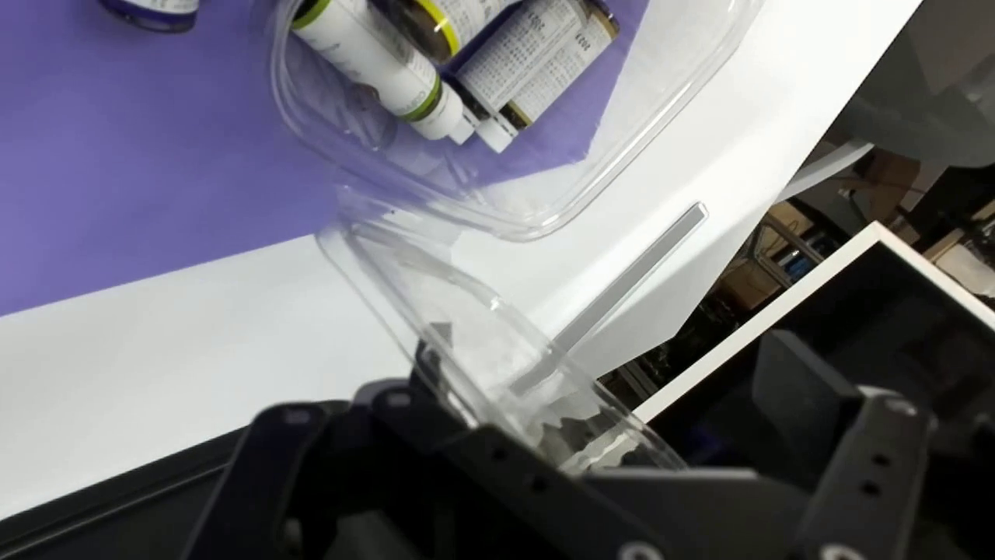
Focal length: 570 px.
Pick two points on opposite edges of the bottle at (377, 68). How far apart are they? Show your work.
True size ~ 2.3 cm
Endpoints: (361, 88), (404, 37)
Size in pixels = sqrt((404 - 361)**2 + (88 - 37)**2) = 67 px
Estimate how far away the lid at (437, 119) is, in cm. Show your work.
True size ~ 2.1 cm
Endpoints: (424, 136), (457, 95)
Size in pixels = sqrt((457 - 424)**2 + (136 - 95)**2) = 53 px
Depth = focal length * true size / size in pixels = 570 * 2.1 / 53 = 22.6 cm
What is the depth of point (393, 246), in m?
0.31
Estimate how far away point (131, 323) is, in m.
0.25
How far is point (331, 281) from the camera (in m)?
0.31
